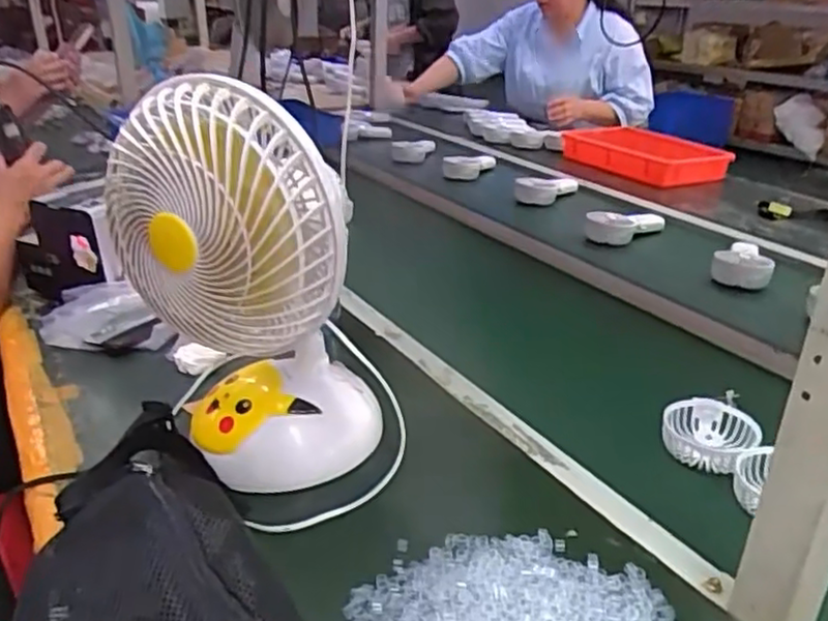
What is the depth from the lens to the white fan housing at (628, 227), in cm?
132.9
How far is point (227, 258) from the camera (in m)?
0.53
